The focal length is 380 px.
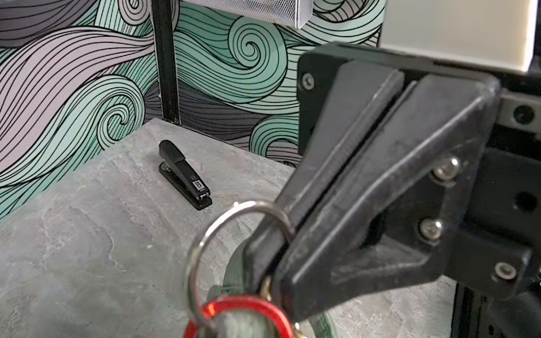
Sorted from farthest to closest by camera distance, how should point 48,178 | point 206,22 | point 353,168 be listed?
1. point 206,22
2. point 48,178
3. point 353,168

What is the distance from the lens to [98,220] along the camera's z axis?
642 millimetres

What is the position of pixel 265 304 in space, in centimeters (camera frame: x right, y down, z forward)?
(-0.1, 3.0, 9.0)

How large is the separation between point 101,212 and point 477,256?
25.08 inches

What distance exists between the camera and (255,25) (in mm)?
766

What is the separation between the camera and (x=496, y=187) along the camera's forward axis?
0.13 meters

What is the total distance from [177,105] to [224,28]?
0.799 feet

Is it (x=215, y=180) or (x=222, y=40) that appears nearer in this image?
(x=215, y=180)

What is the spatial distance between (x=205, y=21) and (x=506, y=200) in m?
0.77

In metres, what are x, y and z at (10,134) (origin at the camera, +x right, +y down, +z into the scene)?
(-0.437, -0.053, 0.636)

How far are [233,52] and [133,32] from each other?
8.35 inches

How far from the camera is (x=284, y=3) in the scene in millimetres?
630

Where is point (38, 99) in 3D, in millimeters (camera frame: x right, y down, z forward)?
(-405, -113, 664)

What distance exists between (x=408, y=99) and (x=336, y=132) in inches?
0.90

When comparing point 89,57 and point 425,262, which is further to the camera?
point 89,57

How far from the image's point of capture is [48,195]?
2.231 ft

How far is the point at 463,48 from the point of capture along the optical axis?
12.6 cm

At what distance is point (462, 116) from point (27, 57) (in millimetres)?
707

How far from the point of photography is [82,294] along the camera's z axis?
1.730ft

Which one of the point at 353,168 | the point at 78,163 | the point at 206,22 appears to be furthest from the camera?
the point at 206,22

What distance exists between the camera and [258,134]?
888 mm

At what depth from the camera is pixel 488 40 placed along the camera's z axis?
0.396 feet

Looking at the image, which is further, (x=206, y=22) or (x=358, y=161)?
(x=206, y=22)
